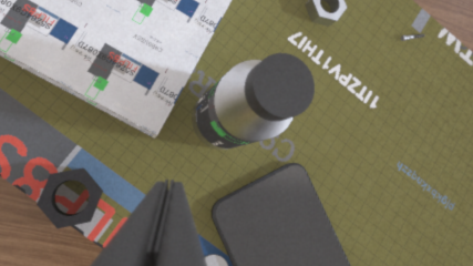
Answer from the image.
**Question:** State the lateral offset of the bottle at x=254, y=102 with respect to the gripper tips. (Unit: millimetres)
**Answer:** right by 29

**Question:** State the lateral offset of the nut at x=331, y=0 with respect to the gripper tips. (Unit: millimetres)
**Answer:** right by 102

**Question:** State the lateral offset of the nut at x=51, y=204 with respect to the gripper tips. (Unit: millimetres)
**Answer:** left by 85

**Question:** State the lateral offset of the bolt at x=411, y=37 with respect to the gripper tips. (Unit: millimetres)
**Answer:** right by 173

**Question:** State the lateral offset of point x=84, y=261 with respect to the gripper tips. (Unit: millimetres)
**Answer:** left by 71

